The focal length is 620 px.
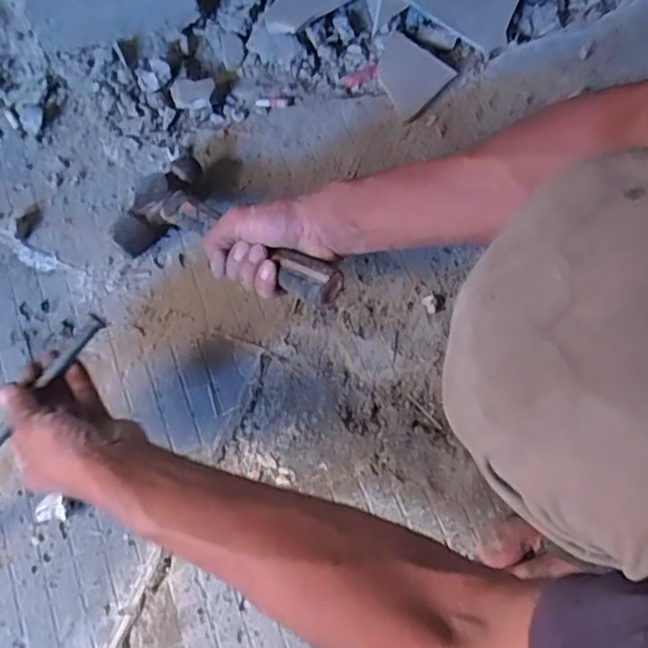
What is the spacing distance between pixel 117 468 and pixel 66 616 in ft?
0.658

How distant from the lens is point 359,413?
1.903 ft

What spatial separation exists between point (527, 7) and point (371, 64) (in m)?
0.208

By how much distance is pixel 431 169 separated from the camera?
46.9 centimetres

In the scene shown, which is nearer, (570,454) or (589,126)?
(570,454)

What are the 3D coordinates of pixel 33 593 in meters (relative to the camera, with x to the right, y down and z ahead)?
(-0.245, 0.227, 0.524)

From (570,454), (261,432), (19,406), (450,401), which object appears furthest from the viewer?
(261,432)

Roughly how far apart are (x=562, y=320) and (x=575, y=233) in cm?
2.6

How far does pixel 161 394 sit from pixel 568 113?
1.358ft

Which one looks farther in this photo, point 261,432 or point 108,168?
point 108,168

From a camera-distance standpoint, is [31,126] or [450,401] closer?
[450,401]

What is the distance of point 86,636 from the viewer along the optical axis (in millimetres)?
513

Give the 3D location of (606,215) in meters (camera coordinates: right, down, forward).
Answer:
(0.079, -0.030, 0.173)

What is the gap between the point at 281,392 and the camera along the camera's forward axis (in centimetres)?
58.6

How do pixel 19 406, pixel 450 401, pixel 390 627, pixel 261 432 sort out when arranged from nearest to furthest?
pixel 450 401, pixel 390 627, pixel 19 406, pixel 261 432

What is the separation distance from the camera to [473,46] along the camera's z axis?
71.6 centimetres

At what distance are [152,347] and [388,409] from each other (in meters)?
0.233

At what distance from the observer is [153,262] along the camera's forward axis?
630 millimetres

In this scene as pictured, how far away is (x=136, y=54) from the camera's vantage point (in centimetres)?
70.6

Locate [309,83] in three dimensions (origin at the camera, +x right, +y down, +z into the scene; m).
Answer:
(-0.016, -0.274, 0.710)

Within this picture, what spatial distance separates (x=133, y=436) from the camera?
439 mm

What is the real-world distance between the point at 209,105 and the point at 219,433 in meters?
0.359

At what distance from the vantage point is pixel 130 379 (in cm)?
58.8
